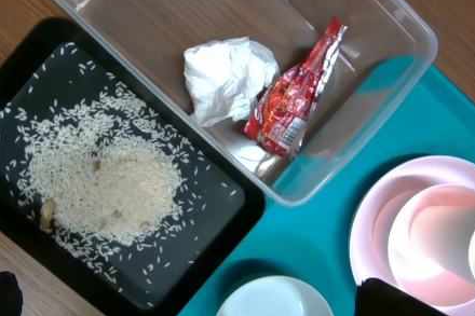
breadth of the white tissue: 8.5 centimetres
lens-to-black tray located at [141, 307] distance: 36.5 centimetres
